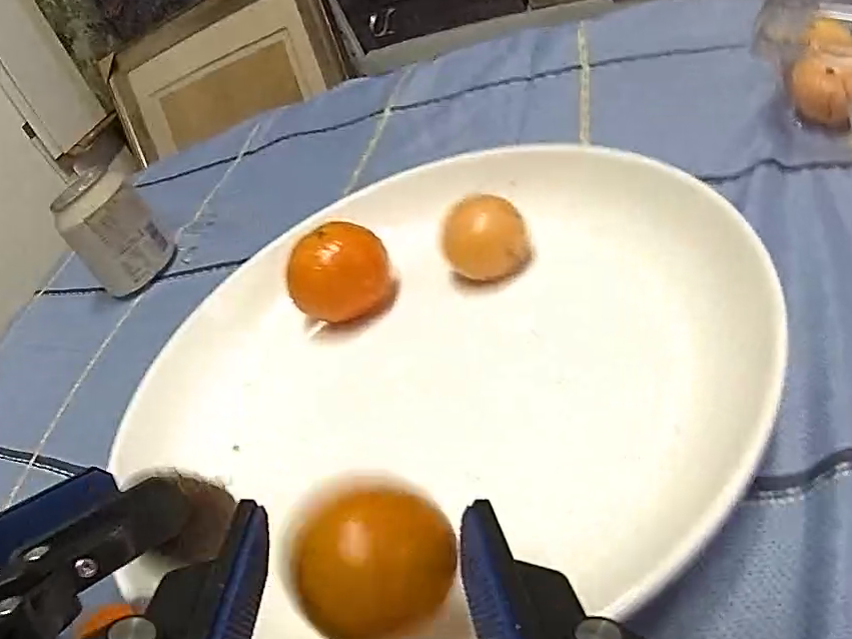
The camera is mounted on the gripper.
**Question:** If depth is the z coordinate along the optical axis, pointing away from the lens, is the depth of the paler small fruit located at (483, 237) lower than that of the blurred orange fruit located at (375, 566)?
**Answer:** no

**Question:** In OpenGL-style texture coordinates with v = 0 at the bottom of the image, which has the smaller v, the blurred orange fruit located at (375, 566) or the paler small fruit located at (483, 237)?
**Answer:** the blurred orange fruit

